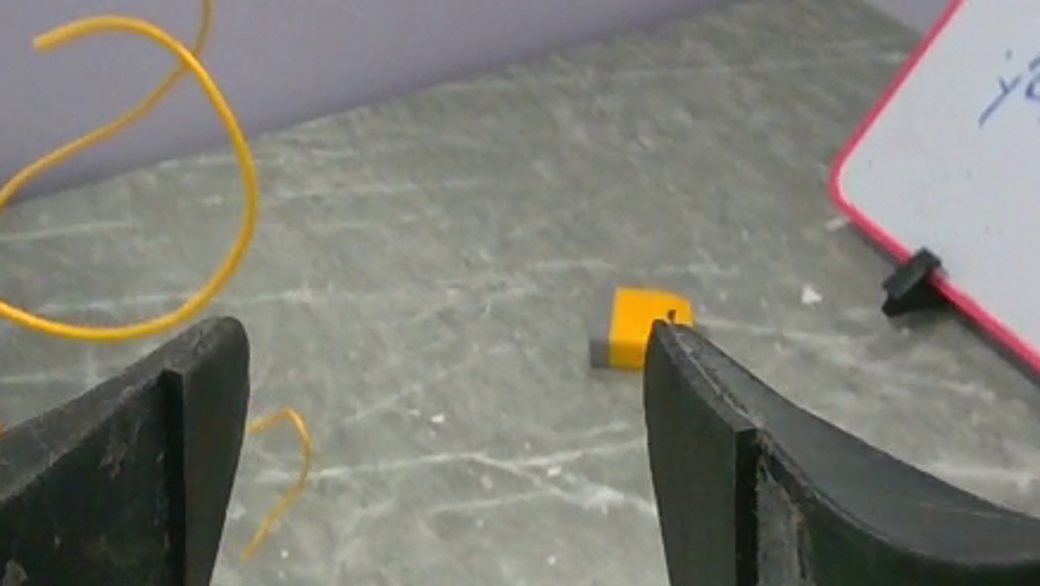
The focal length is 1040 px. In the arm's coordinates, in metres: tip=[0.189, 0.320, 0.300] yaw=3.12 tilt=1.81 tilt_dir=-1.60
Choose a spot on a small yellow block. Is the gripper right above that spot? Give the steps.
Small yellow block: at (622, 332)
Going straight down, the gripper lands: below the image
Gap right in the image: about 0.065 m
Gap up in the image: about 0.290 m
Image right, in the arm's axes = (cos(yaw), sin(yaw)) = (cos(3.12), sin(3.12)) = (-1.000, 0.022)
Image up, in the arm's axes = (-sin(yaw), cos(yaw)) = (-0.022, -1.000)
Move = gap right * image right + gap up * image up = 0.065 * (-1.000, 0.022) + 0.290 * (-0.022, -1.000) = (-0.071, -0.289) m
Goal = tip + move = (0.189, 0.320) + (-0.071, -0.289) = (0.118, 0.031) m
Length of the move = sqrt((-0.071)^2 + (-0.289)^2) = 0.298 m
Lined up (within 0.02 m)? 0.298 >= 0.02, so no
